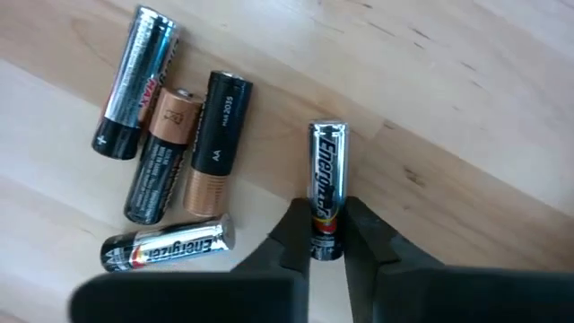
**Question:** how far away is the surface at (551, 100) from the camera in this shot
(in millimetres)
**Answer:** 98 millimetres.

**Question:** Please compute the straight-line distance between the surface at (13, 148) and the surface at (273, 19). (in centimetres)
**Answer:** 10.6 centimetres.

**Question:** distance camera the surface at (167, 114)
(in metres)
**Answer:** 0.091 metres.

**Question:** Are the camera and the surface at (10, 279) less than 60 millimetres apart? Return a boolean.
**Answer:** False

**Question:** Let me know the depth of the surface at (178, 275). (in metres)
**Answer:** 0.037 metres.

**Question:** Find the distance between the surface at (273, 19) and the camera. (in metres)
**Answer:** 0.093 metres.

